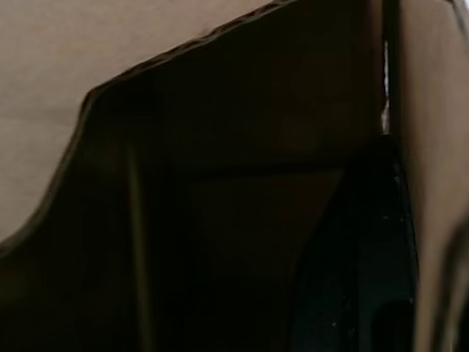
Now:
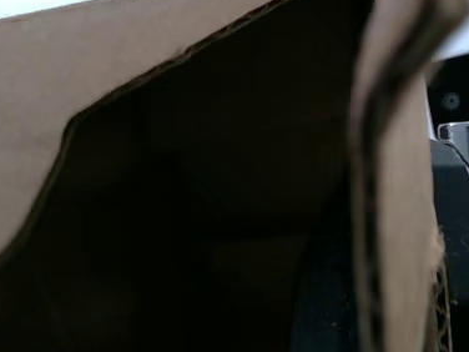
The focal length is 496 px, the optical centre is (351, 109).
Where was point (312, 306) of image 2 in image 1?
on the gripper
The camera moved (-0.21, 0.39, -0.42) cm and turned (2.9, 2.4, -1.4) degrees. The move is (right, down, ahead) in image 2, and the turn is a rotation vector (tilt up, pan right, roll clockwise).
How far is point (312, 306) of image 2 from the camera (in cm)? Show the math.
Same point in image 1: it moves with the camera, so can't triangulate
Depth by eye ~ 6.1 cm
